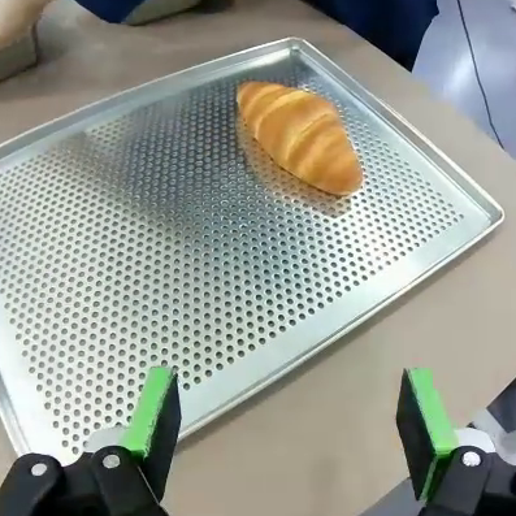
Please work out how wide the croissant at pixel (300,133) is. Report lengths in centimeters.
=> 6.7
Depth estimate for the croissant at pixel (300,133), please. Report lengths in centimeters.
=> 35.8
